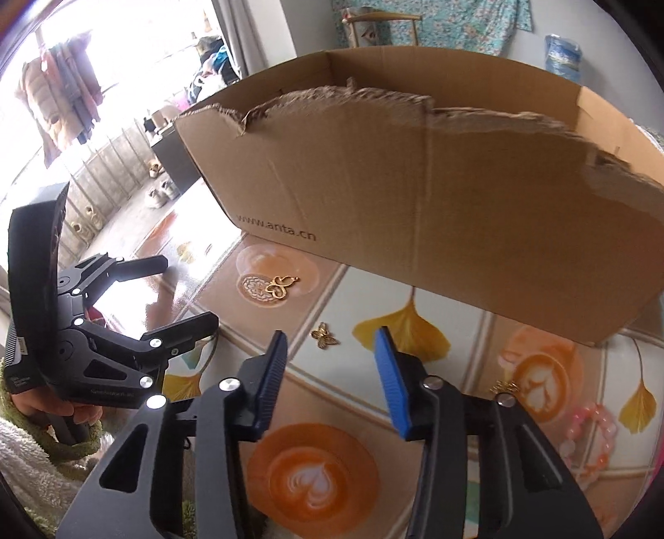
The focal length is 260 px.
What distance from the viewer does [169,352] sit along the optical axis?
119 millimetres

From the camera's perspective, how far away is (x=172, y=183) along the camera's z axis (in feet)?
4.151

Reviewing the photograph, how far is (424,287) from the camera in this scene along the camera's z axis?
0.464 ft

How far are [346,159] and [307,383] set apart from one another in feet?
0.358

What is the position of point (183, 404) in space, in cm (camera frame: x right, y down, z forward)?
(-5.2, 4.6, 7.2)

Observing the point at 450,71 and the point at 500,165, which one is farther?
the point at 450,71

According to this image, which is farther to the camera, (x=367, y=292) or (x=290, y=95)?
(x=367, y=292)

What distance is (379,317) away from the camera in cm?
14.0

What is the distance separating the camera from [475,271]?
10.7 centimetres

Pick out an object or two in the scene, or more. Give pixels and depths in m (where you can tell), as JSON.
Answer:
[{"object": "small gold butterfly charm", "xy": [325, 336], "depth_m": 0.140}, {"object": "gold swan-shaped pendant", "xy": [281, 285], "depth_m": 0.166}, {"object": "cardboard box", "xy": [415, 199], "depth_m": 0.094}, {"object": "pink chain bracelet", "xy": [589, 431]}]

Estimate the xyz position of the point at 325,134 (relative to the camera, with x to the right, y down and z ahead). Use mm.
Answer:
(-1, -53, 87)

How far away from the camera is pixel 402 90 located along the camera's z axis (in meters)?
0.222

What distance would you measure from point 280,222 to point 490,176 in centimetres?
12.8

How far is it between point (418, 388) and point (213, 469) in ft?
0.219

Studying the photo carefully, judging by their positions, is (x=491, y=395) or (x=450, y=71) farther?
(x=450, y=71)

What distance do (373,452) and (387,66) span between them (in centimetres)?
33.4

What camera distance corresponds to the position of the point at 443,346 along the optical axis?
0.399ft

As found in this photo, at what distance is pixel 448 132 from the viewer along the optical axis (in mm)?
63
